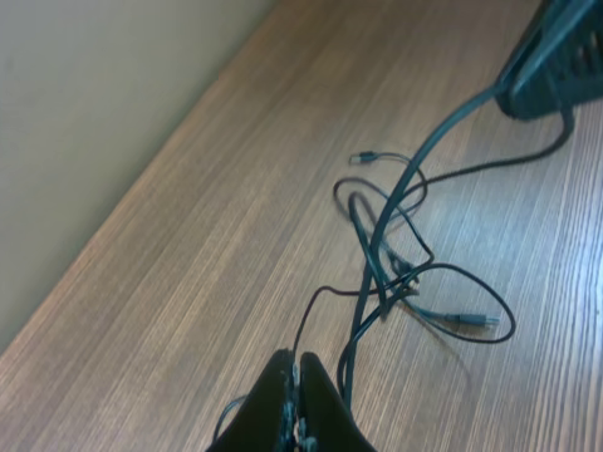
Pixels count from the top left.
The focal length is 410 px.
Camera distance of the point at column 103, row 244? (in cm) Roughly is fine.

49 centimetres

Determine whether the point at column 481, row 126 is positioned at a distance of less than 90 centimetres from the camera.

Yes

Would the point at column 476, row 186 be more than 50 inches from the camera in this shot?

No

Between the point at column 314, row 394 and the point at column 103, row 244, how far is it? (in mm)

489 millimetres

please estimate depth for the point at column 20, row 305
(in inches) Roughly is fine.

18 inches

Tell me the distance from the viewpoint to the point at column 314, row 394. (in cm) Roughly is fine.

7 centimetres

